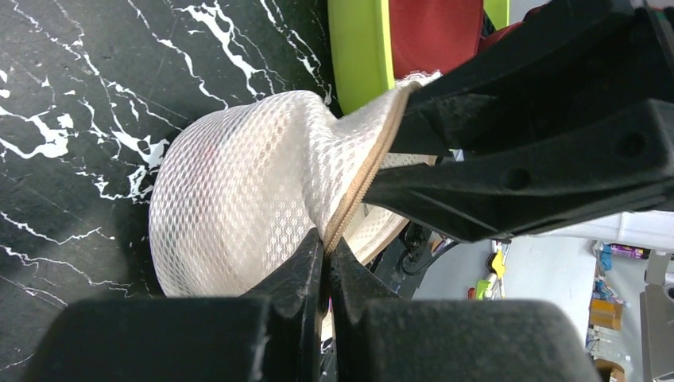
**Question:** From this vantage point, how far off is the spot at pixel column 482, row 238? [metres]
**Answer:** 0.172 m

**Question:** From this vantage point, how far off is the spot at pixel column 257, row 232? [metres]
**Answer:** 0.165 m

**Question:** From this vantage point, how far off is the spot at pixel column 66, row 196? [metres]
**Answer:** 0.184 m

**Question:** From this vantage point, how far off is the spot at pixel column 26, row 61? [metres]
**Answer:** 0.168 m

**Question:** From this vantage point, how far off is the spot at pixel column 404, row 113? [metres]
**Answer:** 0.156 m

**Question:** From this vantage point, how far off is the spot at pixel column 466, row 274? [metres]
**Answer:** 0.722 m

